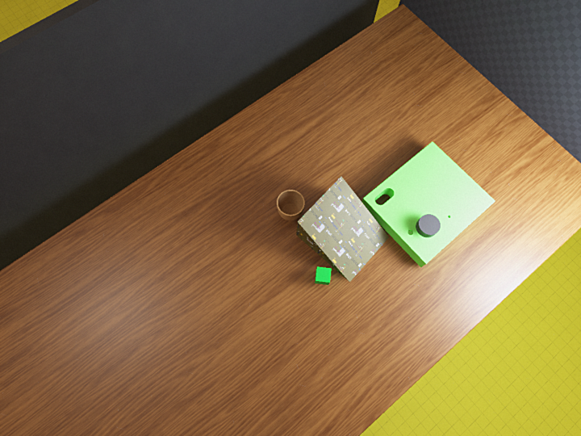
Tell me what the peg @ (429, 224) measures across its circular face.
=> 45 millimetres
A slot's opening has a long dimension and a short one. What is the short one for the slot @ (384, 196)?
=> 23 millimetres
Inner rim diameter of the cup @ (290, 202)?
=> 52 millimetres
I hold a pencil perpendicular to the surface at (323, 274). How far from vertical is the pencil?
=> 0°
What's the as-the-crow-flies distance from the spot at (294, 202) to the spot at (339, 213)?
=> 110 millimetres
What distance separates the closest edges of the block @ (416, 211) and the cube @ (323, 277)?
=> 152 millimetres
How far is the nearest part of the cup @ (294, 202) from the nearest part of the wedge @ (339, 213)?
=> 15 millimetres
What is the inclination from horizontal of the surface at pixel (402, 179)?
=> 0°
